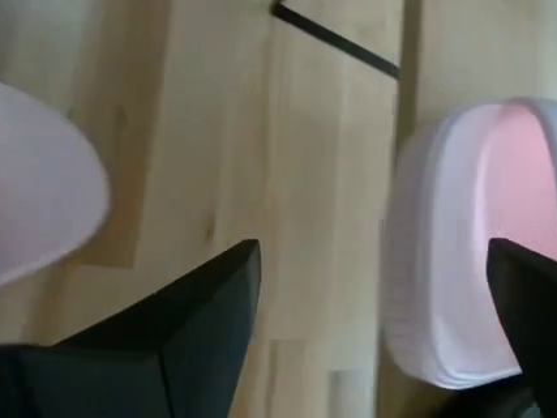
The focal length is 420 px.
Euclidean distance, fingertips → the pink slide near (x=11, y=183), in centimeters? The pink slide near (x=11, y=183) is 15.7 cm away.
